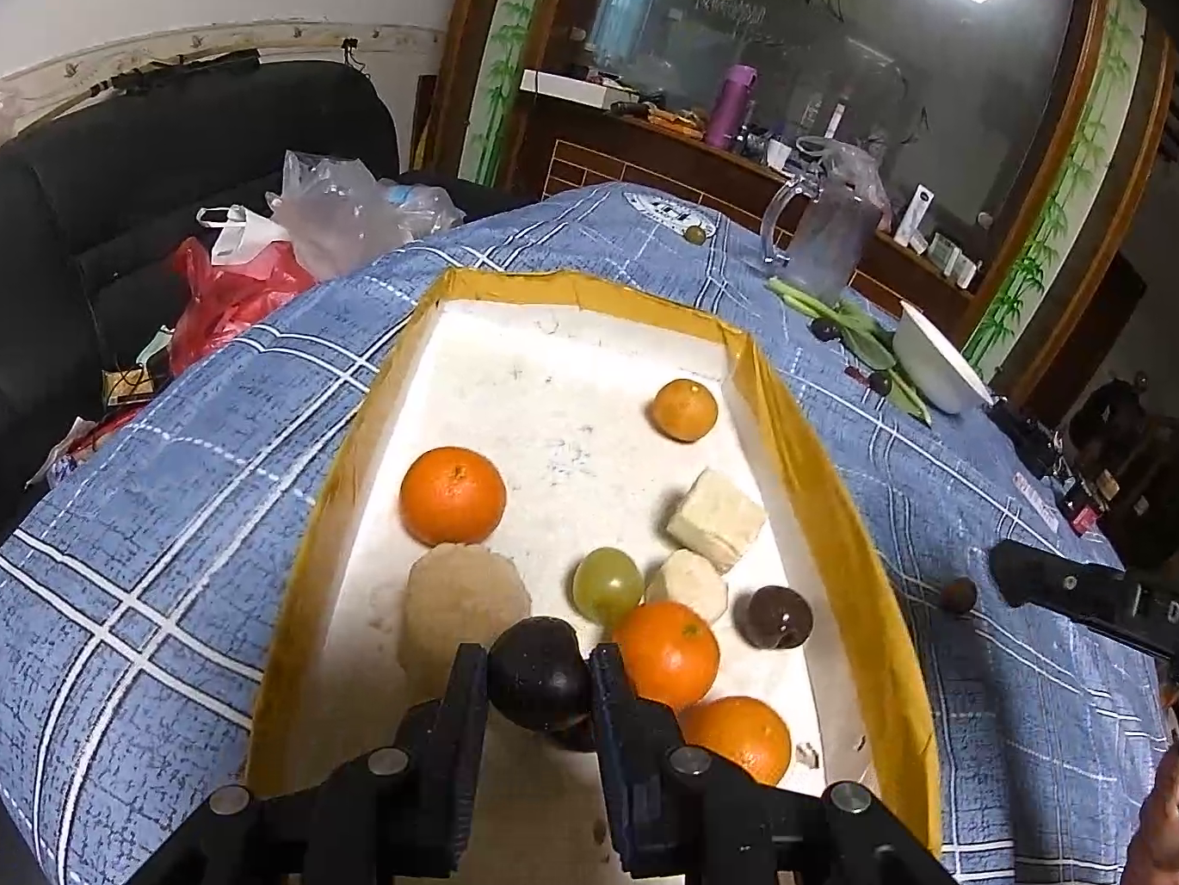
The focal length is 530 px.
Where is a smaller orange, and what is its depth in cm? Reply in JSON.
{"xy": [683, 410], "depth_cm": 25.0}
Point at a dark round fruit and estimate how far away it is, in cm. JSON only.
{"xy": [539, 672], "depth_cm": 11.2}
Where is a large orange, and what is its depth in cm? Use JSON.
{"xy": [453, 494], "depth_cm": 16.6}
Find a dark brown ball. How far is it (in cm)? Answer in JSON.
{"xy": [778, 616], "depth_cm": 18.2}
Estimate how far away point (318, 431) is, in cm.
20.0
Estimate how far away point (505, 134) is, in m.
1.11
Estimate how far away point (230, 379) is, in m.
0.20
